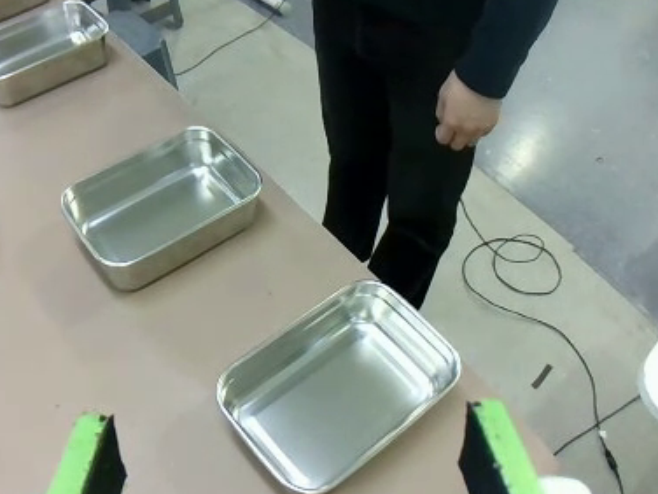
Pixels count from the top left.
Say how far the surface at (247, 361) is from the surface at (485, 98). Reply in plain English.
Roughly 46.9 centimeters in a straight line.
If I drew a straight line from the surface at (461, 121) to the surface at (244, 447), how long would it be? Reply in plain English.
approx 50.7 centimeters
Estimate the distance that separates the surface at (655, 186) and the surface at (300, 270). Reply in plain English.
Around 190.1 centimeters.
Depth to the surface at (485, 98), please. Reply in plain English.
I'd say 77.7 centimeters.
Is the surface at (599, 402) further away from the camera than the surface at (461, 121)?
yes
